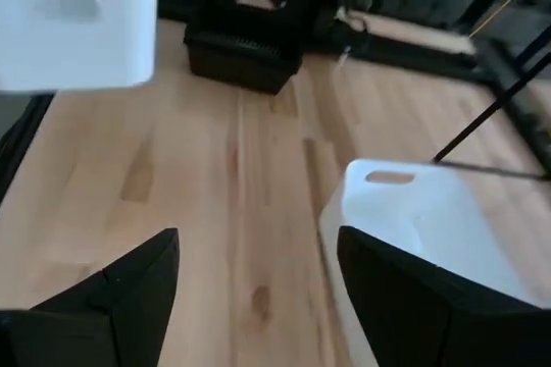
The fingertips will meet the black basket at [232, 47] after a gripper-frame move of 0.015 m to the left, 0.073 m up and 0.367 m forward.
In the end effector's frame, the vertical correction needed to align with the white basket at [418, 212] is 0.109 m down.
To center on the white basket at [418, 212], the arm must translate right.
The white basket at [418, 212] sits 0.384 m from the camera.
